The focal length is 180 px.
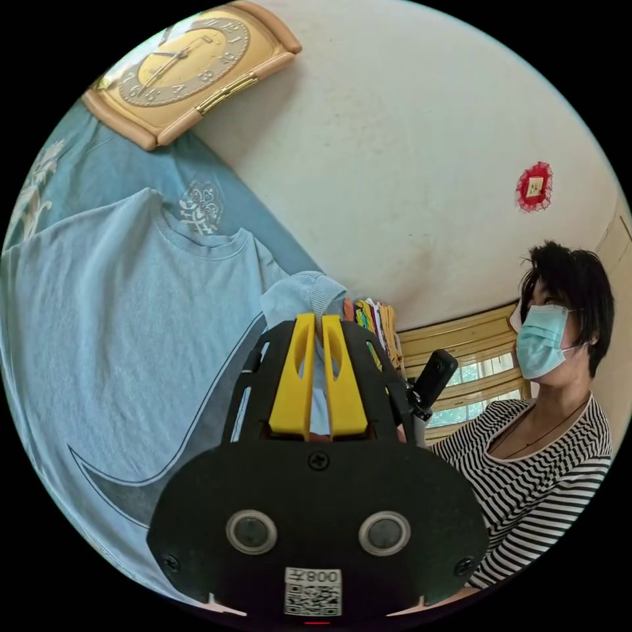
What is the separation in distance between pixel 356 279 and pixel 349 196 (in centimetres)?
60.4

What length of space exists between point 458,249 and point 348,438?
50.42 inches

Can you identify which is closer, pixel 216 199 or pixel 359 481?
pixel 359 481

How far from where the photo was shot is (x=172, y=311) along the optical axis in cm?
27.9

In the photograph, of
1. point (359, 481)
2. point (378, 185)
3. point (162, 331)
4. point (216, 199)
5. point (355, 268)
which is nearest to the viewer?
point (359, 481)

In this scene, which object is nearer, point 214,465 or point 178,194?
point 214,465

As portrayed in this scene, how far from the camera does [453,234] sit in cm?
78.5

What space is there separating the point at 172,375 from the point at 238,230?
425mm

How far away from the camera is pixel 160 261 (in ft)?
0.851

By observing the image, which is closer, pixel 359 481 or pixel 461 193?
pixel 359 481

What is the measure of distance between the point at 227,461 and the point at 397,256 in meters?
1.130

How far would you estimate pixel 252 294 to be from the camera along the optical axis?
483 mm

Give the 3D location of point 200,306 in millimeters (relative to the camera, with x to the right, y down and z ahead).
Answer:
(-248, -34, 338)

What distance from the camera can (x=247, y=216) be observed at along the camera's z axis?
20.39 inches

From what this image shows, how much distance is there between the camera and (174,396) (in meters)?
0.249

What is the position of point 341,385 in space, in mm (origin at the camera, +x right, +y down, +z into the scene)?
(9, 27, 77)

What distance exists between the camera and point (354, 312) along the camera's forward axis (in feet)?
4.158

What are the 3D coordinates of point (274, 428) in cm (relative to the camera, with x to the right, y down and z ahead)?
(-1.7, 4.0, 6.2)

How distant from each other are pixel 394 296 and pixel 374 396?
150.2cm

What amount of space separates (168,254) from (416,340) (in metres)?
2.510

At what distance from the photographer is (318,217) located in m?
0.722

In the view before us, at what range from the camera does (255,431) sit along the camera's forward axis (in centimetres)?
5.9

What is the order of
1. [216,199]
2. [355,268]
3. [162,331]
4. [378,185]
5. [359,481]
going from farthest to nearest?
[355,268], [378,185], [216,199], [162,331], [359,481]
